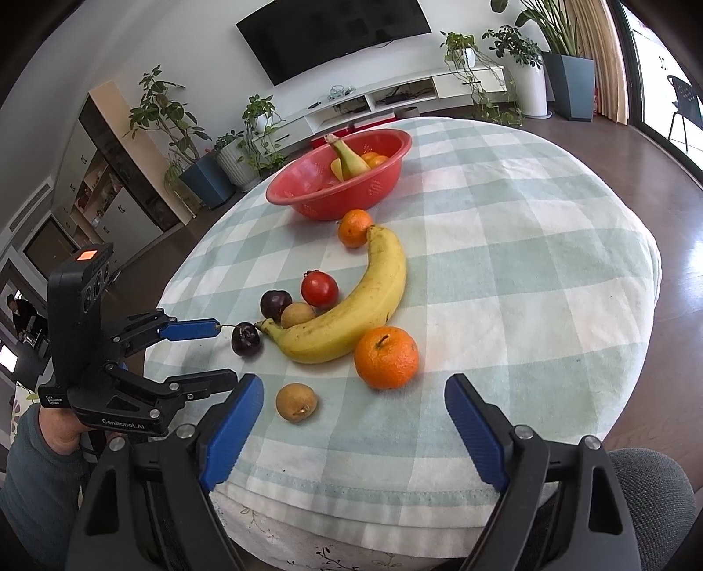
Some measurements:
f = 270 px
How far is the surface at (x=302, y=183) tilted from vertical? Approximately 26 degrees
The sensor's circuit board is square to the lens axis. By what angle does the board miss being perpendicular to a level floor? Approximately 42 degrees
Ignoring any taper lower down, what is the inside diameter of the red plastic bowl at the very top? Approximately 18.1 centimetres
